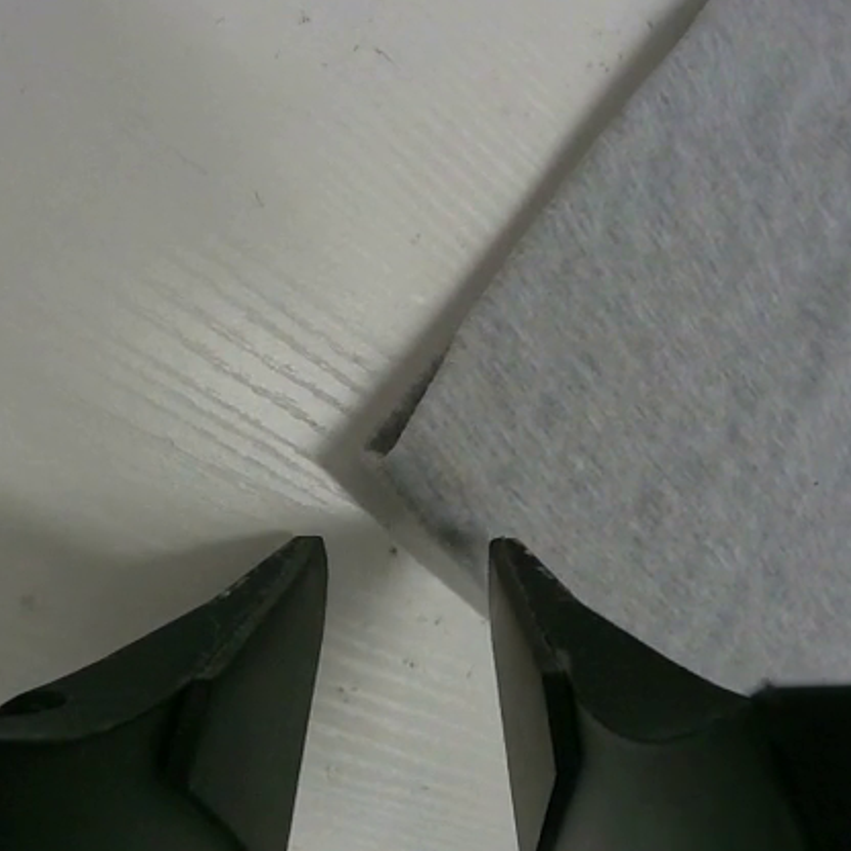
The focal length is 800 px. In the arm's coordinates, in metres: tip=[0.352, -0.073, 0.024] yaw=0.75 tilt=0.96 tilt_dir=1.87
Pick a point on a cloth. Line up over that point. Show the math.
Cloth: pixel (772, 383)
Where the gripper would land: (368, 547)
Offset right in the image ≈ 0.124 m
Offset up in the image ≈ 0.036 m
Image right, in the arm's axes = (cos(yaw), sin(yaw)) = (cos(0.75), sin(0.75)) = (0.732, 0.682)
Image up, in the arm's axes = (-sin(yaw), cos(yaw)) = (-0.682, 0.732)
Move = offset right · image right + offset up · image up = 0.124 · (0.732, 0.682) + 0.036 · (-0.682, 0.732) = (0.066, 0.111) m
New position = tip + move = (0.352, -0.073) + (0.066, 0.111) = (0.418, 0.038) m
Length of the move = √(0.066² + 0.111²) = 0.129 m
Lined up before moving (within 0.02 m)? 0.129 ≥ 0.02, so no
